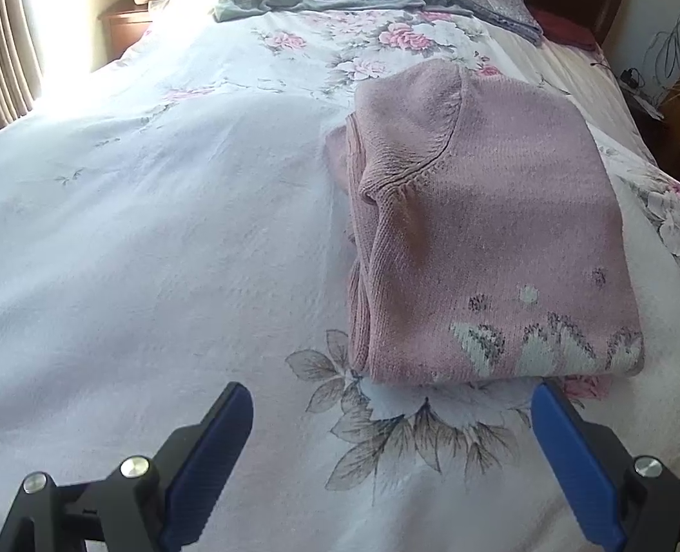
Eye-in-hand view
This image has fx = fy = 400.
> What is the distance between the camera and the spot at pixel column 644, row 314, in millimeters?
Approximately 258 millimetres.
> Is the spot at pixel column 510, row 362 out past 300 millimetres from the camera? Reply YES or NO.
NO
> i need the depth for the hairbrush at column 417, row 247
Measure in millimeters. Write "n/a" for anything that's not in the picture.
n/a
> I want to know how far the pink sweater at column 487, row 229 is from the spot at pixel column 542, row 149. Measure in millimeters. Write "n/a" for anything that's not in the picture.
~92 millimetres
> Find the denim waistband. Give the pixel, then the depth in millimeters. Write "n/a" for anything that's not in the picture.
n/a
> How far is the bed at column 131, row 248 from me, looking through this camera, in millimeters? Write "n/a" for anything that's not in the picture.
Depth: 297 millimetres.
